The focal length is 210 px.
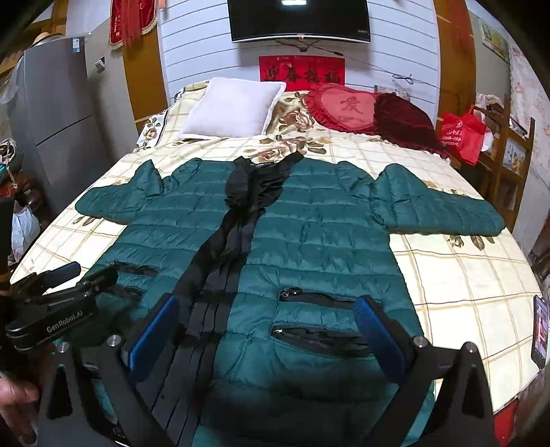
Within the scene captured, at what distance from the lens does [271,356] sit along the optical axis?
16.0 centimetres

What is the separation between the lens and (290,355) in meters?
0.160

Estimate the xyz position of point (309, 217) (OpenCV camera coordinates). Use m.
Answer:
(0.067, -0.026, 0.316)

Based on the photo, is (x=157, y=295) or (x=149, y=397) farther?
(x=157, y=295)

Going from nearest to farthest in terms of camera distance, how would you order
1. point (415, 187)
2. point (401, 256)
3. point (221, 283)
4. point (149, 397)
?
1. point (149, 397)
2. point (221, 283)
3. point (401, 256)
4. point (415, 187)

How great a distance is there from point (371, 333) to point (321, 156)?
0.572m

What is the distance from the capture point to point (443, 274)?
22.7cm

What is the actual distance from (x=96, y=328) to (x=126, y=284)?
0.079 metres

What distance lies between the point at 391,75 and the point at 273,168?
110.9 centimetres

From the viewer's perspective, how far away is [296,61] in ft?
2.860

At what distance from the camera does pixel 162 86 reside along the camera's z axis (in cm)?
101.4

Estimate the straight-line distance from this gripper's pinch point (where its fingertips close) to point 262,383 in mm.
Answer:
86

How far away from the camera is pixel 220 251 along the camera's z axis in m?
0.265

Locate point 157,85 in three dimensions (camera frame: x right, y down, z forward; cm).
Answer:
(-72.0, -99.9, 100.5)

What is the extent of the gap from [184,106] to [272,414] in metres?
1.195

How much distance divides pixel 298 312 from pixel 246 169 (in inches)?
13.36

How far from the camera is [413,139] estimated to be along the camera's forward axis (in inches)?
31.65

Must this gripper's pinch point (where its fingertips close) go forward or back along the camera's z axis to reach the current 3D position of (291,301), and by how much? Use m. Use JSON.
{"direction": "forward", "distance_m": 0.077}

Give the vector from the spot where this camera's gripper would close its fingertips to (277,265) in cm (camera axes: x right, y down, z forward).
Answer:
(1.2, -0.1, 11.5)

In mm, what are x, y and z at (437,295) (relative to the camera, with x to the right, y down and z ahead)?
(231, 82, 205)

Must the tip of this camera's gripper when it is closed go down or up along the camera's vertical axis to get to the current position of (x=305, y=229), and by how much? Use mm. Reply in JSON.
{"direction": "up", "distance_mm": 44}

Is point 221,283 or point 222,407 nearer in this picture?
point 222,407

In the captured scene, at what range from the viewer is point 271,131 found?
901 mm

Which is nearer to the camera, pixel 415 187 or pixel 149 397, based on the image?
pixel 149 397

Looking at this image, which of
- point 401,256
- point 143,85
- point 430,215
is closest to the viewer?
point 401,256

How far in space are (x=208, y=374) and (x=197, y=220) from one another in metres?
0.235

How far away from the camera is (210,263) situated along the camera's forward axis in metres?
0.251
